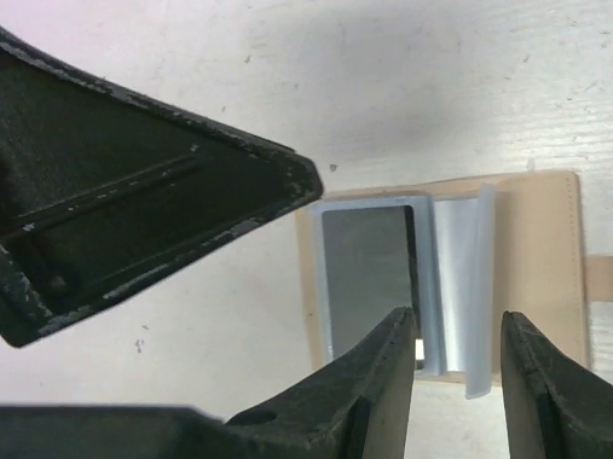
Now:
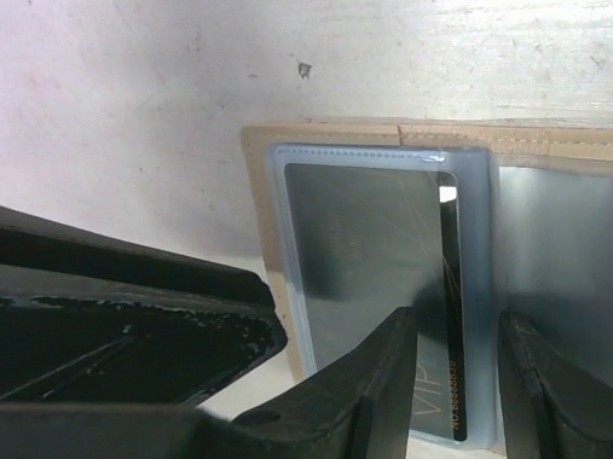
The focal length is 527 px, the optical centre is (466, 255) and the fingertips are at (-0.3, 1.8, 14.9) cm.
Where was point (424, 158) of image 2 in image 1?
[396, 200]
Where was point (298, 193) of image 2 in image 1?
[327, 231]
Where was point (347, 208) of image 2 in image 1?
[356, 233]
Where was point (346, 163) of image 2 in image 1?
[356, 207]
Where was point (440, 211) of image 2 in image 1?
[404, 226]
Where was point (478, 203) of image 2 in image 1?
[423, 220]
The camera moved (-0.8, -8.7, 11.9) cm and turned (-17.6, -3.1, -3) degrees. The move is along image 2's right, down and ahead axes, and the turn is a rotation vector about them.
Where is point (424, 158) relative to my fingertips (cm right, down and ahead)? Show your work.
Same point in image 1: (396, 200)
Lens distortion: small
With the camera's turn undone = (396, 200) rotated by (17.6, 3.1, 3) degrees = (428, 23)
Disparity in y = 23 - 158 = -135 px
Pixels from centre = 23 - 255 = -232 px
Depth = (focal length * move down - pixels from centre * move ahead) / disparity = (527 * (-8.7) - (-232) * 11.9) / (-135) = (-4584.9 - (-2760.8)) / (-135) = -1824.1 / (-135) = 13.5 cm
Right of the camera = (x - centre x) * depth / focal length = (424 - 466) * 13.5 / 527 = -1.1 cm
Down from the camera = (y - centre y) * depth / focal length = (158 - 255) * 13.5 / 527 = -2.5 cm
Offset = (right, down, depth) - fingertips = (-1.1, -2.5, 13.5) - (-0.3, 1.8, 14.9) = (-0.8, -4.3, -1.4) cm
Would the fingertips close on that exact spot? no
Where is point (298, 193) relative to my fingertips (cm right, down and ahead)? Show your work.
Same point in image 1: (327, 231)
Lens distortion: small
With the camera's turn undone = (327, 231) rotated by (17.6, 3.1, 3) degrees = (355, 55)
Disparity in y = 55 - 193 = -138 px
Pixels from centre = 55 - 255 = -200 px
Depth = (focal length * move down - pixels from centre * move ahead) / disparity = (527 * (-8.7) - (-200) * 11.9) / (-138) = (-4584.9 - (-2380)) / (-138) = -2204.9 / (-138) = 16.0 cm
Right of the camera = (x - centre x) * depth / focal length = (298 - 466) * 16.0 / 527 = -5.1 cm
Down from the camera = (y - centre y) * depth / focal length = (193 - 255) * 16.0 / 527 = -1.9 cm
Offset = (right, down, depth) - fingertips = (-5.1, -1.9, 16.0) - (-0.3, 1.8, 14.9) = (-4.8, -3.7, 1.1) cm
Would the fingertips close on that exact spot? no
